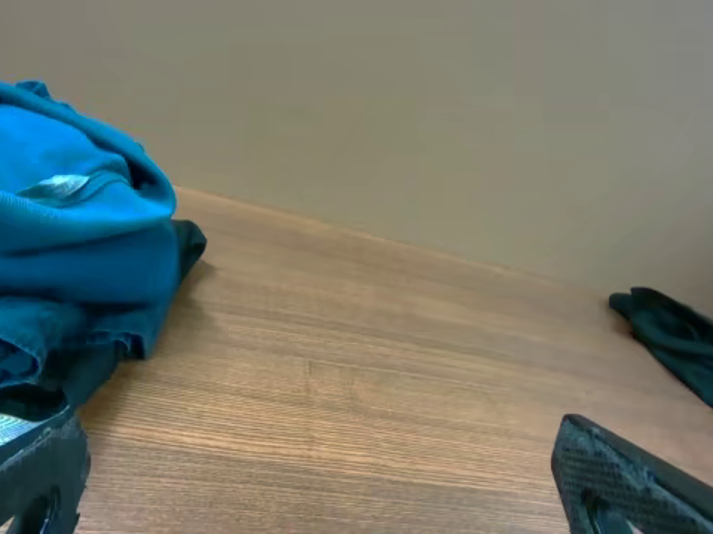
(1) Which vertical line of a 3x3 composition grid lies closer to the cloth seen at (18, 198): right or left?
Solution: Left
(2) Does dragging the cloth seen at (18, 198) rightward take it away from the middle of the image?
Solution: No
